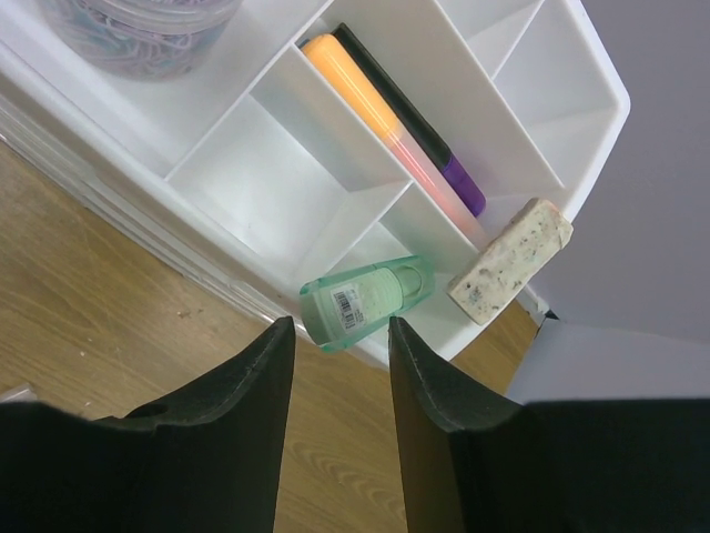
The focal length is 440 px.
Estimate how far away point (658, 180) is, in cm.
35.2
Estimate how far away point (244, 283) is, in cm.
17.7
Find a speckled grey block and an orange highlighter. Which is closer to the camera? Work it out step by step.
Speckled grey block: pixel (538, 232), depth ~ 16.9 cm
Orange highlighter: pixel (324, 50), depth ~ 14.6 cm
Compare the depths: 14.6 < 16.9
Closer: orange highlighter
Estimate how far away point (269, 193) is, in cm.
17.8
